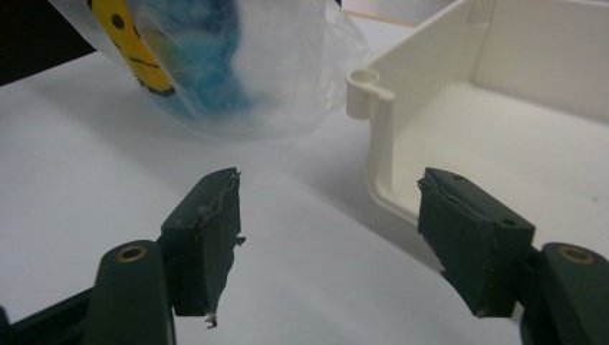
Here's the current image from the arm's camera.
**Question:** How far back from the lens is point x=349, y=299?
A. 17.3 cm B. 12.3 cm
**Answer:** A

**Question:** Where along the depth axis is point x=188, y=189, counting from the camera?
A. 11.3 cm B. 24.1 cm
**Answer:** B

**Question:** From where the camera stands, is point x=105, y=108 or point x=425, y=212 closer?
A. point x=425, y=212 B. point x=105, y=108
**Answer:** A

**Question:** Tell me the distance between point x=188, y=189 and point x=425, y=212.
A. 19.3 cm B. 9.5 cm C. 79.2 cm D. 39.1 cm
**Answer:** A

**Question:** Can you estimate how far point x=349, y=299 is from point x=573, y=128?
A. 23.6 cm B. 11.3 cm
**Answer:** A

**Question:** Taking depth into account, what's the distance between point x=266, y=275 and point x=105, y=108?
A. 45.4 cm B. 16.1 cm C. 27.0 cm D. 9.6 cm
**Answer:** C

